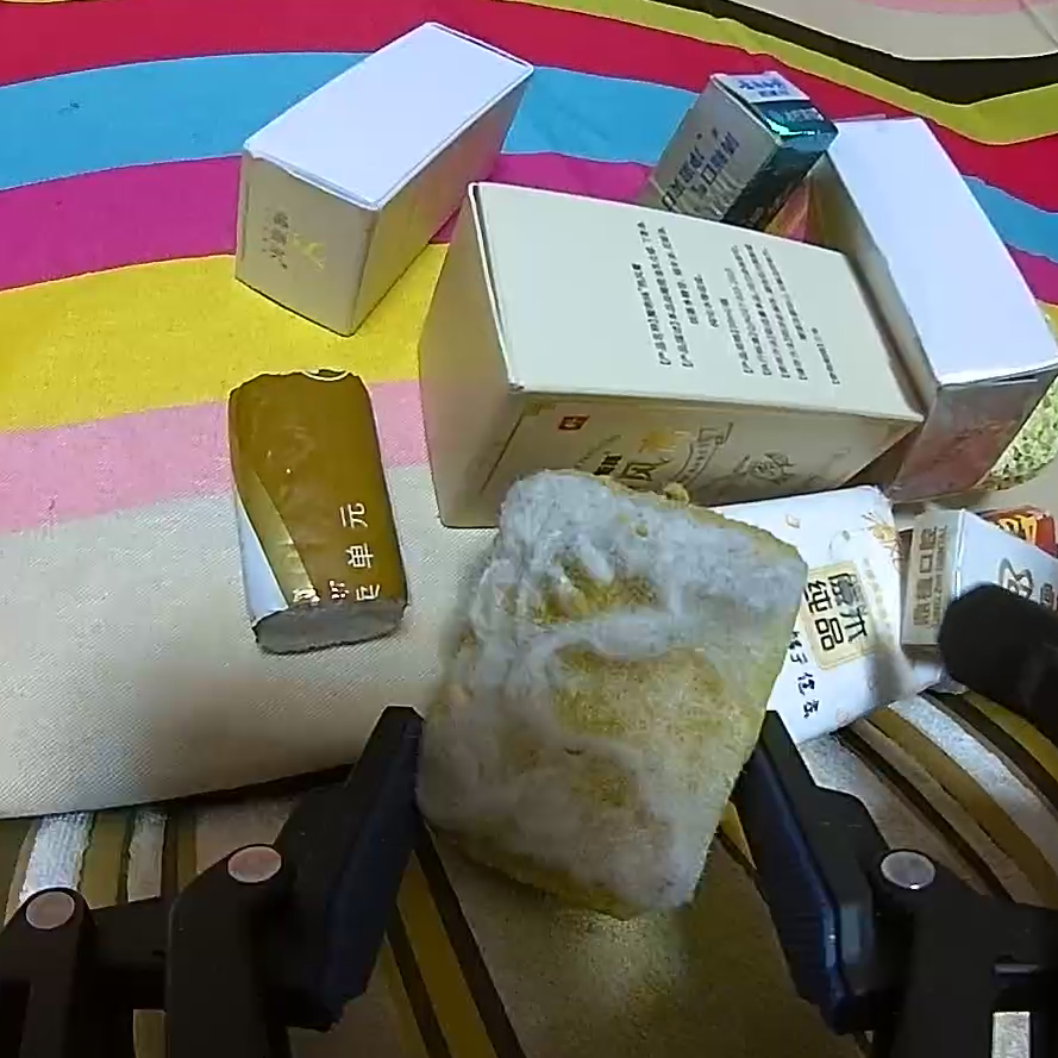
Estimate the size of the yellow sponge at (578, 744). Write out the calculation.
True span ≈ 5.8 cm
Endpoints: (527, 884), (669, 498)
Span in pixels = √((669 - 527)² + (884 - 498)²) = 411 px
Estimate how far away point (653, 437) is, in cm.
13.0
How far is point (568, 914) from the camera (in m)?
0.106
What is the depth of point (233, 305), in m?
0.153
